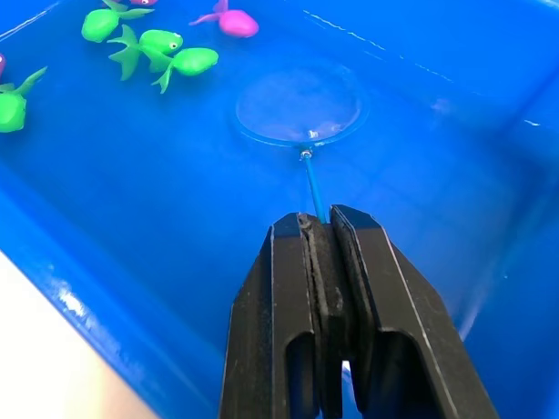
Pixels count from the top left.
The depth offset of the surface at x=93, y=37 relative to the surface at x=137, y=362 is 11.4 centimeters.
The depth offset of the surface at x=198, y=24 relative to the surface at x=371, y=249 is 14.5 centimeters.
The depth offset of the surface at x=329, y=62 relative to the surface at x=228, y=180 is 3.0 centimeters.
